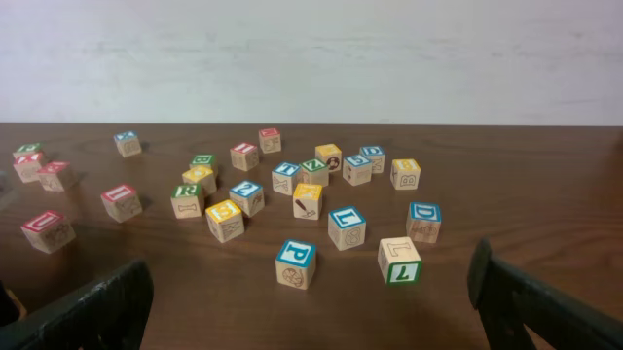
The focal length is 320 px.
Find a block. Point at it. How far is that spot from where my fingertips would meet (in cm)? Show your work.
Where the fingertips would meet: at (307, 289), depth ≈ 9.5 cm
Block: at (295, 262), depth ≈ 28.0 cm
Forward = object depth - fingertip depth = 28.0 - 9.5 = 18.5 cm
Right of the fingertips ≈ -1.1 cm
Down from the fingertips ≈ 4.4 cm
Total distance = sqrt(forward^2 + right^2 + down^2) = sqrt(18.5^2 + (-1.1)^2 + 4.4^2) = 19.0 cm
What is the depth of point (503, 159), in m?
0.50
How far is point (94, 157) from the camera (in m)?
0.52
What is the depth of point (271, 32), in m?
0.54
